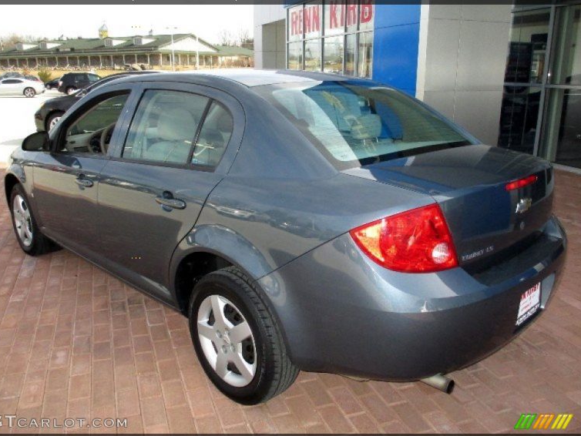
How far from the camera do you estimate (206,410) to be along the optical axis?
2.72 m

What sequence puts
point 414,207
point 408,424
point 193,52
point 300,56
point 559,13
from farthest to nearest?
point 193,52
point 300,56
point 559,13
point 408,424
point 414,207

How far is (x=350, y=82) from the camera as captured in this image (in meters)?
3.28

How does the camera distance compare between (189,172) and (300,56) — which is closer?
(189,172)

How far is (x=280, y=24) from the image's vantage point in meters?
18.3

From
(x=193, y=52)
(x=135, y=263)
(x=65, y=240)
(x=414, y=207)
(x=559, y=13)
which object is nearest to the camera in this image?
(x=414, y=207)

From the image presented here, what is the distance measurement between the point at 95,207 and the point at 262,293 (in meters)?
1.65

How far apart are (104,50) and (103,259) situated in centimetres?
8391

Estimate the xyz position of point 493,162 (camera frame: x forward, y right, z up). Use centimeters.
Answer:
(259, 101, 28)

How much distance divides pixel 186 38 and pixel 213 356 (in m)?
81.9

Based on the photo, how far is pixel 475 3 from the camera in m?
8.39

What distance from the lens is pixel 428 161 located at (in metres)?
2.52

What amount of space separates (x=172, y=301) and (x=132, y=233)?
0.49 metres

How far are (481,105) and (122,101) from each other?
280 inches

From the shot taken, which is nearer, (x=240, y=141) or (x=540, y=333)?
(x=240, y=141)

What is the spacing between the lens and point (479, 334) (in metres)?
2.20

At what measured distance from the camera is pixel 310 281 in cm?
221

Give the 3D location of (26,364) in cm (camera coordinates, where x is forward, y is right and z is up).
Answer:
(313, -161, -89)

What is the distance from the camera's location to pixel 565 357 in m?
3.17

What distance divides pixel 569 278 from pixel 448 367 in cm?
265

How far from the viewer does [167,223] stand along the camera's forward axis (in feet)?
9.40

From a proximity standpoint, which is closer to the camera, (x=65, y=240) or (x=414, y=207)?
(x=414, y=207)

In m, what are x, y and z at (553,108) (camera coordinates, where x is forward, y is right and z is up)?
(9.37, 4.75, 1.98)
